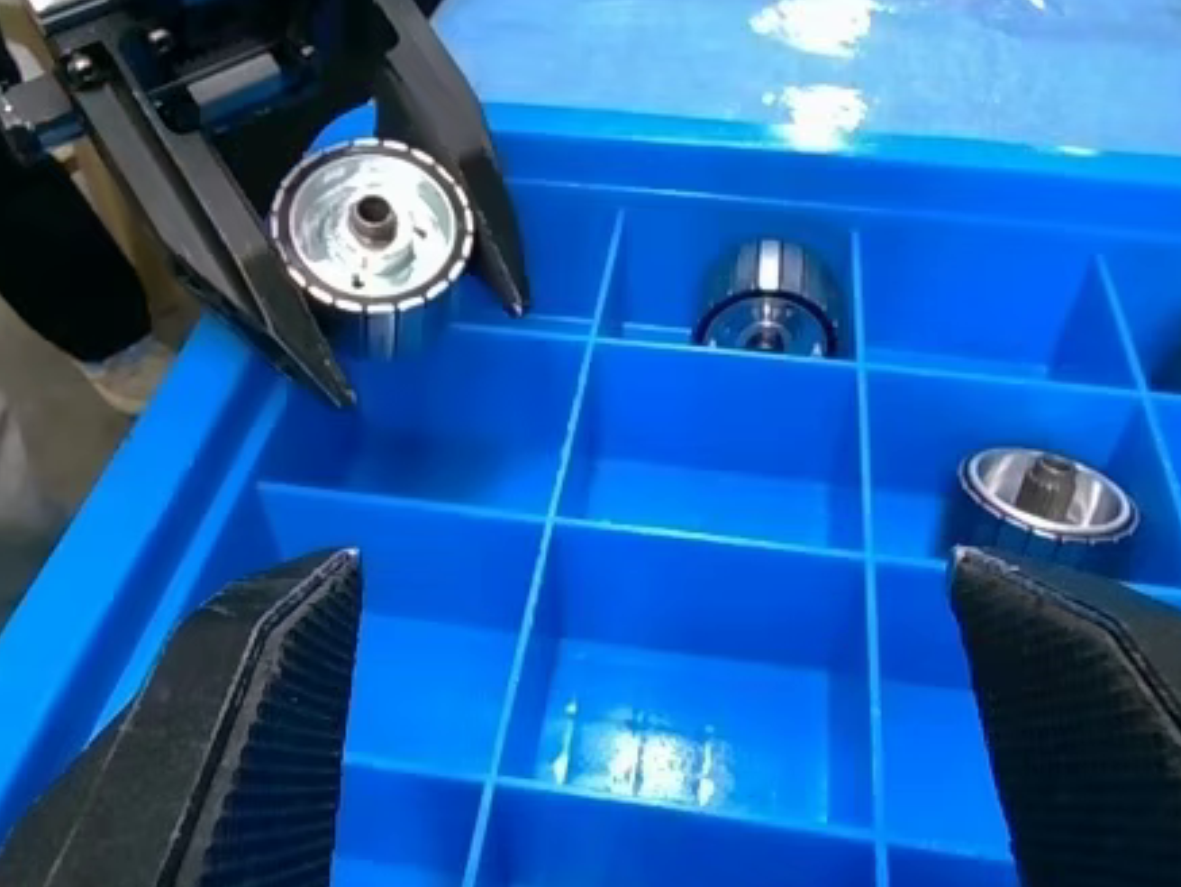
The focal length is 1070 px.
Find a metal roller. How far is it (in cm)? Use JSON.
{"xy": [368, 220], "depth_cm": 19.4}
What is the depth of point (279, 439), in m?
0.20
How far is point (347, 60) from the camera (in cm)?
21.9
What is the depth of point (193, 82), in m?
0.20
